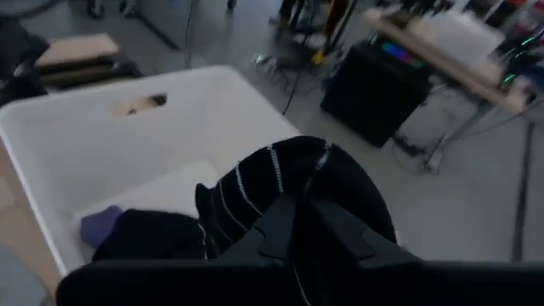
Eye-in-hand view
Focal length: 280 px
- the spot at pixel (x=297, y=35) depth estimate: 9.0 feet.
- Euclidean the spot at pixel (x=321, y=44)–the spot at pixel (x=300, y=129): 3.2 feet.
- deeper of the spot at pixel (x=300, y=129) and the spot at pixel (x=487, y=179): The spot at pixel (x=487, y=179).
